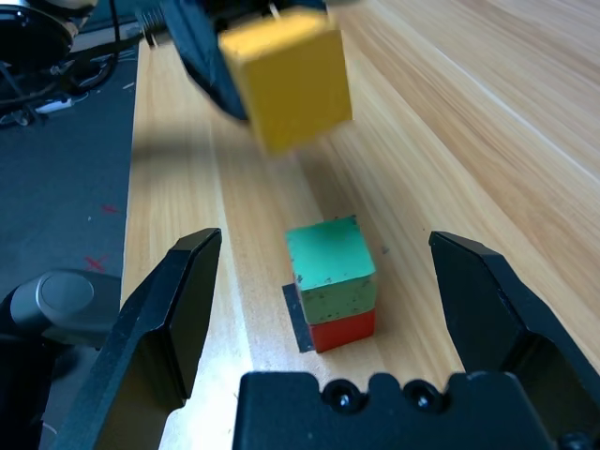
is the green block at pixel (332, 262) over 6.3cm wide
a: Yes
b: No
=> b
